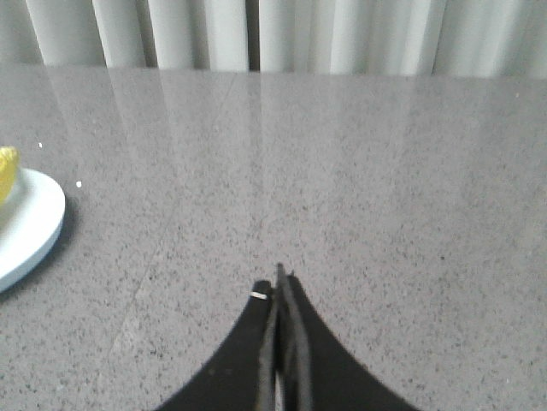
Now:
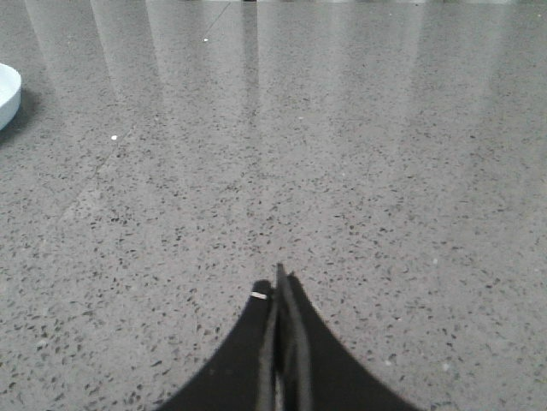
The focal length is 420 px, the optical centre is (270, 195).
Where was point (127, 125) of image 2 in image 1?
[155, 240]
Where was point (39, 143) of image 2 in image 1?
[84, 262]
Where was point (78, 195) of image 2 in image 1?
[121, 325]
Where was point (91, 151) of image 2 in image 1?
[128, 272]
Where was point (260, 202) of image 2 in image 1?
hidden
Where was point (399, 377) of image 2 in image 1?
out of view
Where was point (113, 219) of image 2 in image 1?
[151, 352]
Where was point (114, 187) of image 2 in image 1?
[149, 315]
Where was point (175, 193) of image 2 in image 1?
[199, 323]
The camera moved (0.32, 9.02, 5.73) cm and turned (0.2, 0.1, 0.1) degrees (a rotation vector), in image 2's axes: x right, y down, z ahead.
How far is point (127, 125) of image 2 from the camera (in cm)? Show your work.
Same point in image 1: (155, 240)
Lens distortion: small
Without the rotation = (155, 240) rotated by (-0.2, -0.1, -0.1) degrees = (154, 242)
Shift in y = 242 - 125 = 117 px
Pixels from centre = 242 - 195 = 47 px
Depth = (focal length * move down - pixels from centre * move ahead) / shift = (420 * 9.02 - 47 * 5.73) / 117 = (3788.4 - 269.31) / 117 = 3519.09 / 117 = 30.1 cm
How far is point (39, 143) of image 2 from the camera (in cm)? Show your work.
Same point in image 1: (84, 262)
Lens distortion: small
Without the rotation = (84, 262) rotated by (-0.2, -0.1, -0.1) degrees = (83, 264)
Shift in y = 264 - 143 = 121 px
Pixels from centre = 264 - 195 = 69 px
Depth = (focal length * move down - pixels from centre * move ahead) / shift = (420 * 9.02 - 69 * 5.73) / 121 = (3788.4 - 395.37) / 121 = 3393.03 / 121 = 28.0 cm
